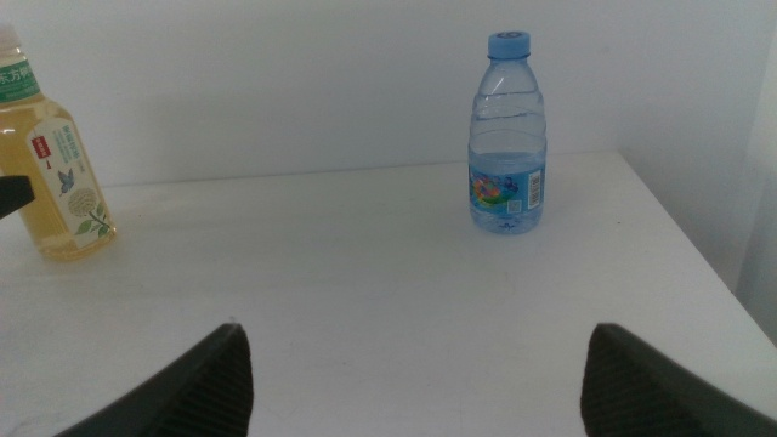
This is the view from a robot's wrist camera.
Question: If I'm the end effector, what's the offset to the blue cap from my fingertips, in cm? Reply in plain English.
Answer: 9 centimeters to the right, 5 centimeters up and 35 centimeters forward, gripper frame.

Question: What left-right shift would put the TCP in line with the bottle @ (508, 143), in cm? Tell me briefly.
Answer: 9 centimeters to the right, more or less.

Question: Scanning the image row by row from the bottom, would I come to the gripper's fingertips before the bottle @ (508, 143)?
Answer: Yes.

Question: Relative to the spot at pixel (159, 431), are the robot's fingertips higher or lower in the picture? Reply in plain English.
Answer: In the picture, the robot's fingertips appear higher than the spot at pixel (159, 431).

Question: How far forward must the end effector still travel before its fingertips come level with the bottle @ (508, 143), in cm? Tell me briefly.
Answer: About 35 centimeters, forward only.

